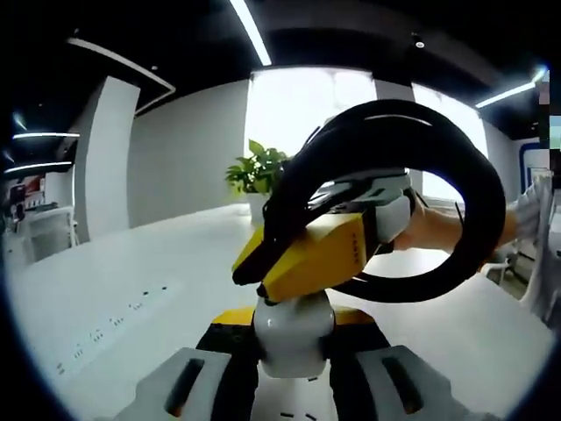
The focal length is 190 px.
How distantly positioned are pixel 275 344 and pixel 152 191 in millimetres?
3214

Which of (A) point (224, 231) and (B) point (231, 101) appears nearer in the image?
(A) point (224, 231)

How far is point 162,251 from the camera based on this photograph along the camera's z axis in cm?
39.1

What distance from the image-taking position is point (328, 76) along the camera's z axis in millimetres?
1891

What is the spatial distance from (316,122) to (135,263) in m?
2.294

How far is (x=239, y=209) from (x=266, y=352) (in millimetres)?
1294

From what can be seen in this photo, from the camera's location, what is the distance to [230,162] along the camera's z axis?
2.184m

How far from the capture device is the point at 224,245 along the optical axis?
476mm

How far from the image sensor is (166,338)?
0.135m

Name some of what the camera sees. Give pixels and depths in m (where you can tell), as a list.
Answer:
- charger [294, 332]: 0.073 m
- pale bar [109, 324]
- potted plant [257, 175]: 0.743 m

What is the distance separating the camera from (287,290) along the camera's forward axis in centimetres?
6.5

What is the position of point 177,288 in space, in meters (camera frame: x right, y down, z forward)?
(-0.174, 0.105, 0.237)

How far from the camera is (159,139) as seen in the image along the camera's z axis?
2202mm

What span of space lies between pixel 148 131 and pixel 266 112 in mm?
2107

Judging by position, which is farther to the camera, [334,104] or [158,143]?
[158,143]

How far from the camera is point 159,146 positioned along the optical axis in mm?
2219

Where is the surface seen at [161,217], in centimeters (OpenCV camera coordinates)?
(-200.2, -5.3, 241.7)

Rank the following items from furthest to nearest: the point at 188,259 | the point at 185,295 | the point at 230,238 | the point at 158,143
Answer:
the point at 158,143
the point at 230,238
the point at 188,259
the point at 185,295
